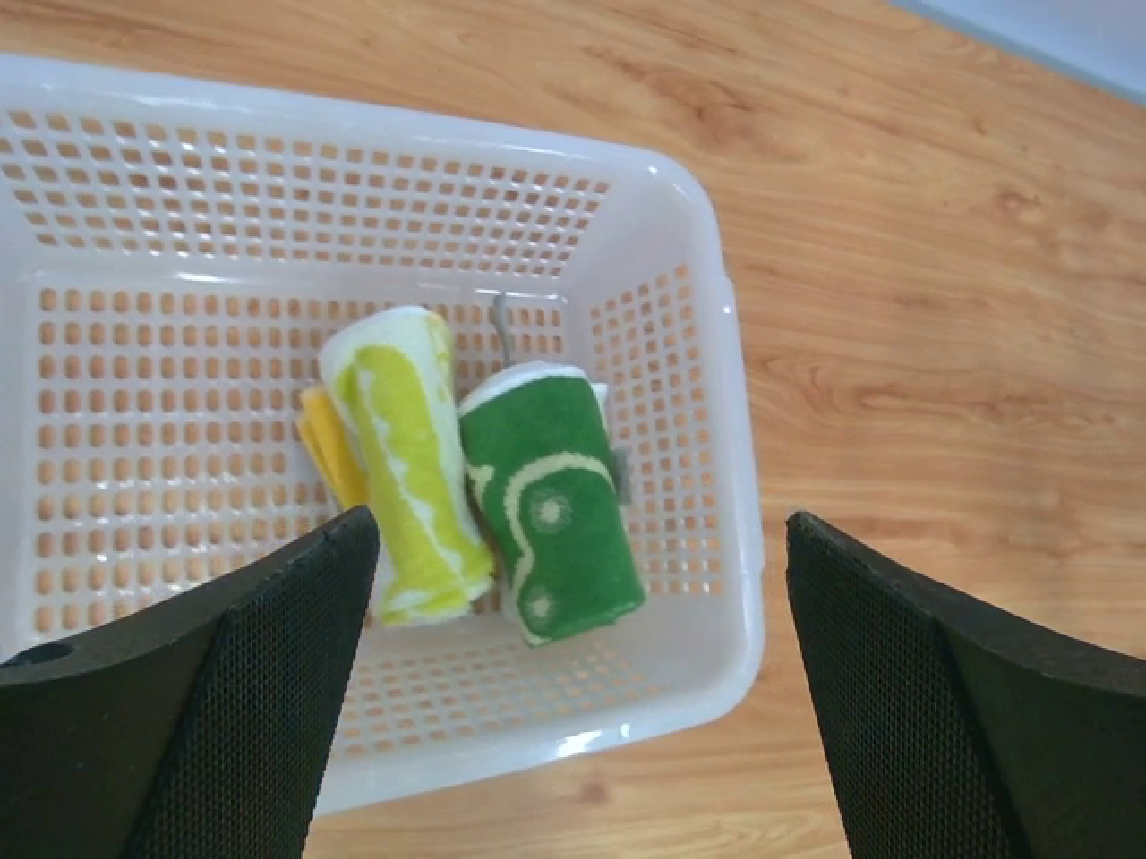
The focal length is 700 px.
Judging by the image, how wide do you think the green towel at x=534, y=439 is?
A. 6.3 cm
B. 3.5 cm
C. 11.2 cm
A

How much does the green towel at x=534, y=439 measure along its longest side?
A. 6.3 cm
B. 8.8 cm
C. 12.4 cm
C

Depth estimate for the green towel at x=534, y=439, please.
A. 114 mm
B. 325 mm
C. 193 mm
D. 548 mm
B

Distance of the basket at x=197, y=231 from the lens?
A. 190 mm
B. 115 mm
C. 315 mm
C

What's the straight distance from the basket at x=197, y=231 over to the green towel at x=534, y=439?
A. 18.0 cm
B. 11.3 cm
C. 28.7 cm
A

